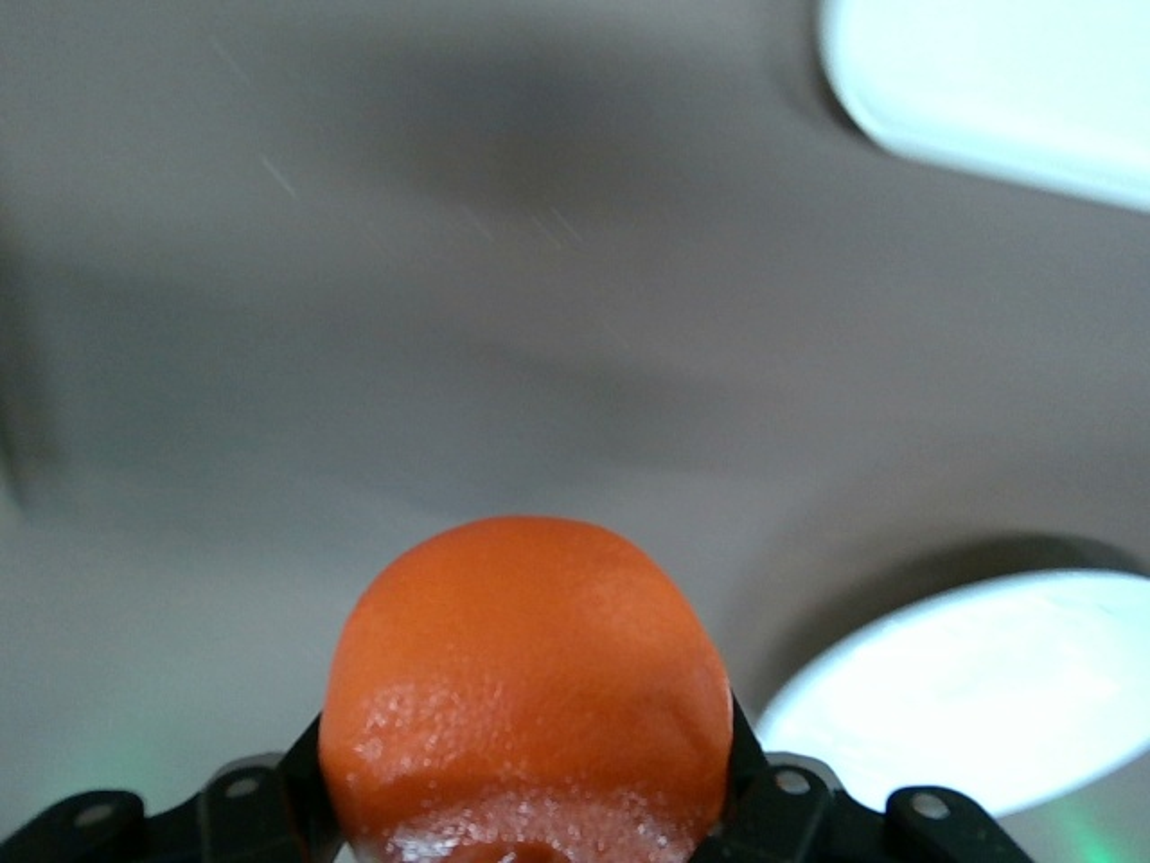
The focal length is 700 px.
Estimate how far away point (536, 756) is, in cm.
10.1
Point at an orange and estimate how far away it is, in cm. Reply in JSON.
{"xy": [529, 702], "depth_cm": 10.3}
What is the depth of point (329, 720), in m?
0.114
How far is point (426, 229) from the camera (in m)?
0.207
